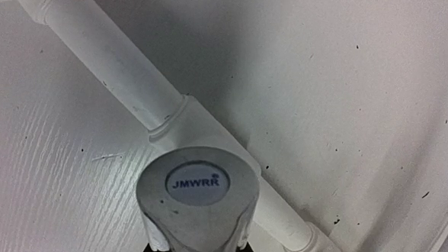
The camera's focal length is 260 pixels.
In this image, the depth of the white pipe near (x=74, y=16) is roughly 4.2 inches.
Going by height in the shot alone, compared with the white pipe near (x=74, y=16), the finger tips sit lower.
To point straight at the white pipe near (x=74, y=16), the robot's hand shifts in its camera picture up.
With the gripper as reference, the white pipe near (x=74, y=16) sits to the left.
